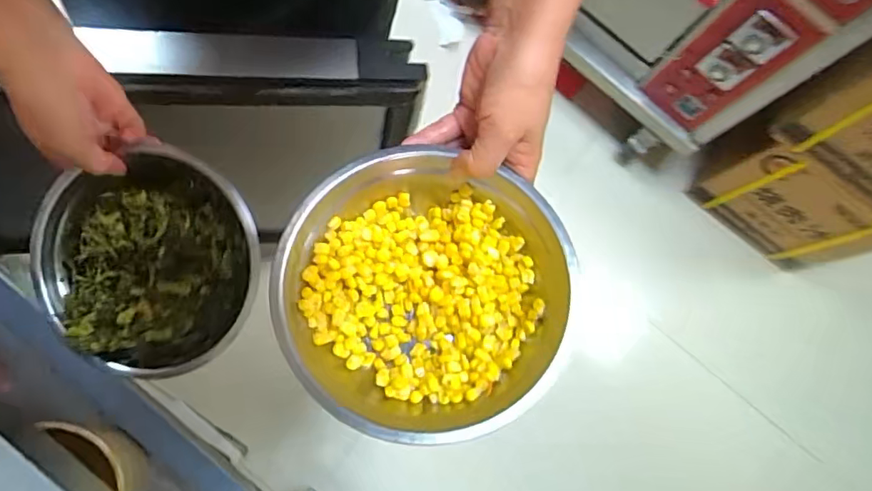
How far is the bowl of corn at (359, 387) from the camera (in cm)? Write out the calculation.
Edges: (269, 295), (576, 295)
True size: about 20.0 cm
Apparent size = 576 - 269 = 307 px
Focal length: about 530 px
Distance from the camera = focal length * true size / apparent size = 530 * 20.0 / 307 = 34.5 cm
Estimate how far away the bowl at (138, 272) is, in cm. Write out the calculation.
Edges: (151, 141), (151, 379)
True size: about 19.5 cm
Apparent size = 379 - 141 = 238 px
Distance from the camera = focal length * true size / apparent size = 530 * 19.5 / 238 = 43.4 cm
